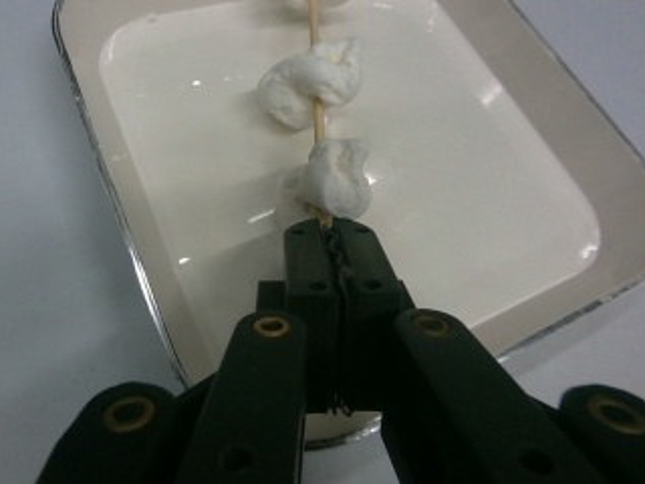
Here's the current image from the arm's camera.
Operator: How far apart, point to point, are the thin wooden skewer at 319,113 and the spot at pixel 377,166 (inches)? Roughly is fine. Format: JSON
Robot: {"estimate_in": 1}
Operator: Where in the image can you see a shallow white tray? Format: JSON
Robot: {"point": [502, 172]}
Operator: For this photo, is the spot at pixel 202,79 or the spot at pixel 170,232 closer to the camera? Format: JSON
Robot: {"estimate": "spot at pixel 170,232"}
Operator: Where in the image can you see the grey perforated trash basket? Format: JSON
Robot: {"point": null}
